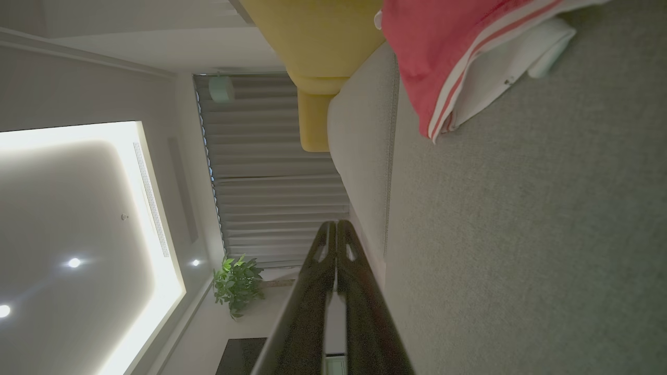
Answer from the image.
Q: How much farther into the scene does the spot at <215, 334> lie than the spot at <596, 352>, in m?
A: 2.93 m
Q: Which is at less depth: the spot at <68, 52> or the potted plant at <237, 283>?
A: the spot at <68, 52>
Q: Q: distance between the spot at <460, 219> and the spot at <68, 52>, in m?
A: 2.80 m
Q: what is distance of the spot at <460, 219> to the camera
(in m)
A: 0.20 m
